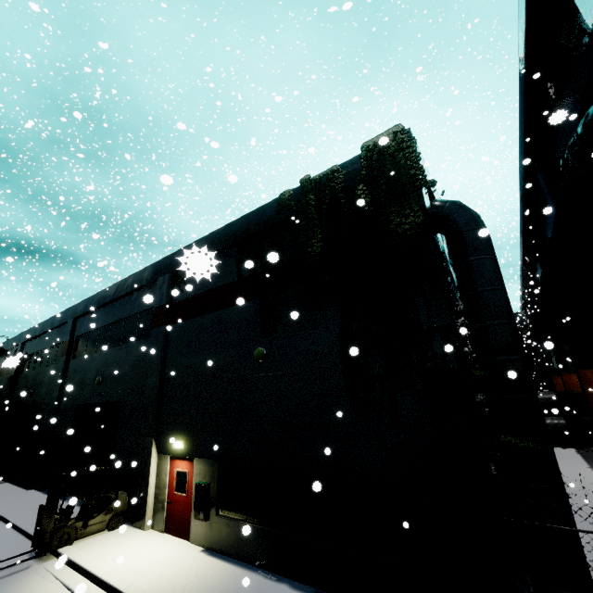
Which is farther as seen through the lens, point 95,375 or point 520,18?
point 95,375

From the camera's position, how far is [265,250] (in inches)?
406

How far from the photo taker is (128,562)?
841cm

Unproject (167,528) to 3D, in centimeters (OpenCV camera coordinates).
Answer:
(-445, 799, 1021)

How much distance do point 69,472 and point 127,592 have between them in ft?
39.3

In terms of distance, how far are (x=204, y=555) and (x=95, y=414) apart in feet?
35.3

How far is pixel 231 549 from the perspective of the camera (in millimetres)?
8438

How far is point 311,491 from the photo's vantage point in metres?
7.57

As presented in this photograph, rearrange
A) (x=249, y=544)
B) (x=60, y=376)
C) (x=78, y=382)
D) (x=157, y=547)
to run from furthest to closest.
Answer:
(x=60, y=376)
(x=78, y=382)
(x=157, y=547)
(x=249, y=544)

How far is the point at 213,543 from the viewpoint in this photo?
29.0 ft

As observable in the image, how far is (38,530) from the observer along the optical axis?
9.72m

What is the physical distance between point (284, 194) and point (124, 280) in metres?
11.2

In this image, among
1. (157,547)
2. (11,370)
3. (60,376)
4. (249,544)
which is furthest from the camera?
(11,370)

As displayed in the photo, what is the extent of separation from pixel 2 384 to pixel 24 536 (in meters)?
23.0

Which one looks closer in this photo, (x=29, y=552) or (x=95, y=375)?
(x=29, y=552)

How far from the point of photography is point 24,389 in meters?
22.8

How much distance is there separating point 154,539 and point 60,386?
1320 centimetres

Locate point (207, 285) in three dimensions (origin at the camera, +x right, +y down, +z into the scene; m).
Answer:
(-3.64, -0.43, 12.06)

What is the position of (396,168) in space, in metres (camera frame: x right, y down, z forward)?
(2.62, -3.37, 7.79)

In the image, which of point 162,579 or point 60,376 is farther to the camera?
point 60,376

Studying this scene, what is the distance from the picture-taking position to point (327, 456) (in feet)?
24.3

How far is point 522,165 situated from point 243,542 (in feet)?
67.5

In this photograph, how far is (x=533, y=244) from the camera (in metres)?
22.5
